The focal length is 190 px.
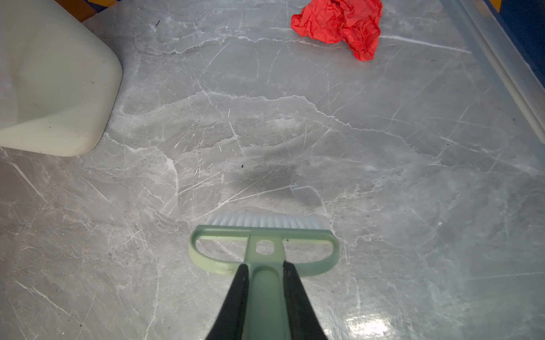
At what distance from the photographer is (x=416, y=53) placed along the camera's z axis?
0.712 ft

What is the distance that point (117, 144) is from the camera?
29.6 cm

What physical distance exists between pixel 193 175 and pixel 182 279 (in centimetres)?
11.9

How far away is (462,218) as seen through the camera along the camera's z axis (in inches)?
7.01

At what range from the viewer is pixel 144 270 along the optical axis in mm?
244

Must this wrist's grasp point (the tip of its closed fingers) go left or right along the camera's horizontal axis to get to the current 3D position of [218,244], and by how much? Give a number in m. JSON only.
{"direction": "left", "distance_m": 0.055}

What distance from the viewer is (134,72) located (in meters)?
0.32

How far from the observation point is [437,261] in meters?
0.18

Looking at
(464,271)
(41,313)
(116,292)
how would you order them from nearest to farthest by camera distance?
(464,271) < (116,292) < (41,313)

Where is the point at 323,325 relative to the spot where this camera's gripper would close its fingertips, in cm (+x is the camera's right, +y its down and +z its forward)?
(5.8, 9.9, 9.4)

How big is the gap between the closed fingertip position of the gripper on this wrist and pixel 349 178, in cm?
15.1

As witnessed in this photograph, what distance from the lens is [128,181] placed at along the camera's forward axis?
0.909 feet

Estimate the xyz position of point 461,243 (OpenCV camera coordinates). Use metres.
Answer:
(0.179, 0.068, 0.175)

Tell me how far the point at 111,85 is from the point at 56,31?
0.08 meters

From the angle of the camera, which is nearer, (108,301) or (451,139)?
(451,139)

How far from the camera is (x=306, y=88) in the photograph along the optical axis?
24.0cm

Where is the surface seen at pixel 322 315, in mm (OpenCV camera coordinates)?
(56, 141, 190)

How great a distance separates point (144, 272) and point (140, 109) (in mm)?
219

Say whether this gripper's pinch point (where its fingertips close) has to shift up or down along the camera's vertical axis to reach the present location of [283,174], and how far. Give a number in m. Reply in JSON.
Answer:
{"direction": "up", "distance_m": 0.039}

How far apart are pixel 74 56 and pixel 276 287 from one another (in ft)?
1.17

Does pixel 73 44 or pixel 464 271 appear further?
pixel 73 44

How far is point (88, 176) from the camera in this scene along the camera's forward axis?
29.7 cm

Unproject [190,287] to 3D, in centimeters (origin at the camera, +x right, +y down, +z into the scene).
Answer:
(-8.8, 13.7, 22.6)

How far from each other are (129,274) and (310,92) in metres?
0.32

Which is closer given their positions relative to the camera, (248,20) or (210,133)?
(210,133)

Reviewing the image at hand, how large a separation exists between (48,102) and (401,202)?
0.42 metres

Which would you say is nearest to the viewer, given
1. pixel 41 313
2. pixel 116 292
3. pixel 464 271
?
pixel 464 271
